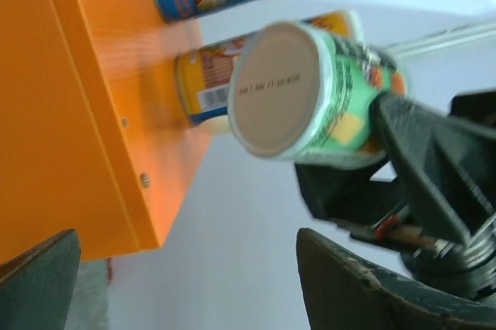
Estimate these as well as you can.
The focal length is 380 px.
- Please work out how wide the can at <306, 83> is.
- about 0.072 meters
